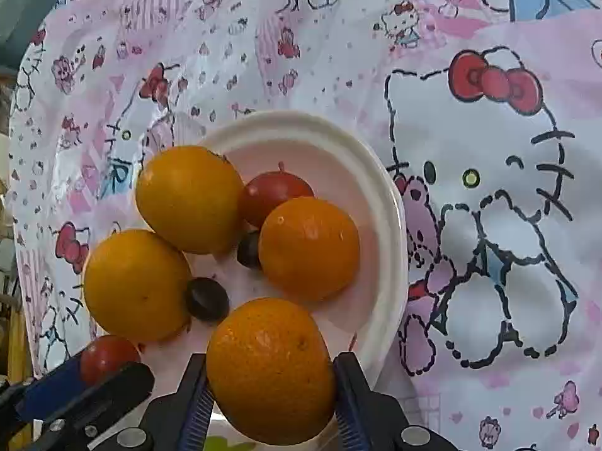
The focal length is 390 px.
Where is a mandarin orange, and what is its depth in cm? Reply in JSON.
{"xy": [272, 370], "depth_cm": 9.6}
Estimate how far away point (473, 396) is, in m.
0.117
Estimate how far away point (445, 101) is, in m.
0.144
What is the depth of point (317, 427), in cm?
10.1
